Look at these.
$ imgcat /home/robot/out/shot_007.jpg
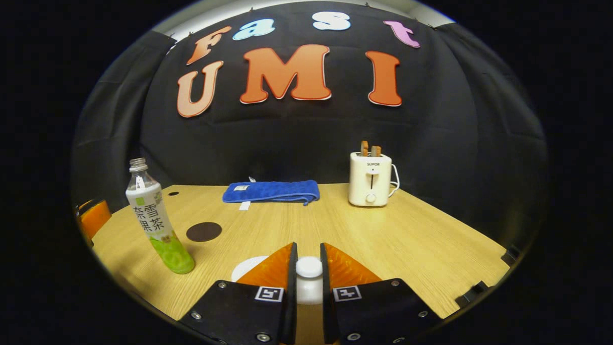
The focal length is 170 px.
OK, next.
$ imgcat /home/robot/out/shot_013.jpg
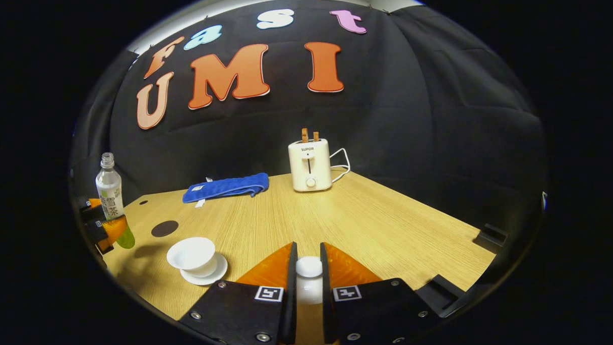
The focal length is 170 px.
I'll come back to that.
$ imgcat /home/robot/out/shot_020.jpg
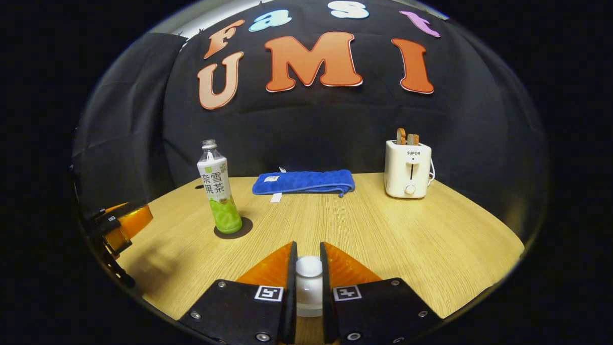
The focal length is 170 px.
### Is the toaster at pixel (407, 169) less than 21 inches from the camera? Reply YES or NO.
YES.

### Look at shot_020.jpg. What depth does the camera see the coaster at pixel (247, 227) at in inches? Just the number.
12.6

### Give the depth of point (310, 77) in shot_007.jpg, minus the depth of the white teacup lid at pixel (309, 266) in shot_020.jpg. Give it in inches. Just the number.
18.6

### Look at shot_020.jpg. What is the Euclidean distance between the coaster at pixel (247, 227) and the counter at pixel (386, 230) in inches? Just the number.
11.6

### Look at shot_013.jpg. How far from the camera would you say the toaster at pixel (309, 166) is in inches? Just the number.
19.4

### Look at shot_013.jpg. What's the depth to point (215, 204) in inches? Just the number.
18.4

